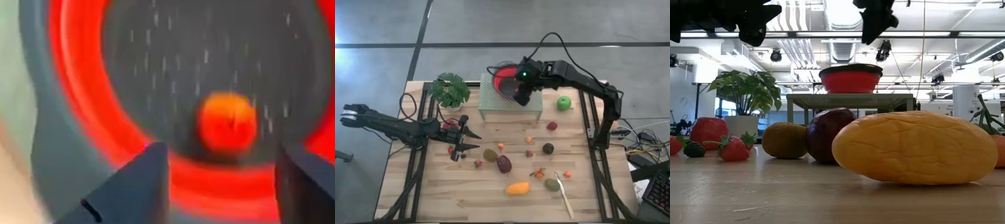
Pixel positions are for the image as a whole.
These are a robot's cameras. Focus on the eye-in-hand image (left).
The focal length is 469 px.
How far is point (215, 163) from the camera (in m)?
0.251
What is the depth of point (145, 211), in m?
0.074
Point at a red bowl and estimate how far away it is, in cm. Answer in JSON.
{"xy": [249, 3], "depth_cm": 28.3}
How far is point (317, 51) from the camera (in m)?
0.277
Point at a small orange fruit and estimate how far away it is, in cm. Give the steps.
Position in the image: (225, 120)
Opposite edges: (226, 92), (226, 155)
Size in pixels = 155 - 92 = 63 px
Real size ≈ 3.4 cm
Depth = focal length · real size / size in pixels = 469 · 3.4 / 63 = 25.3 cm
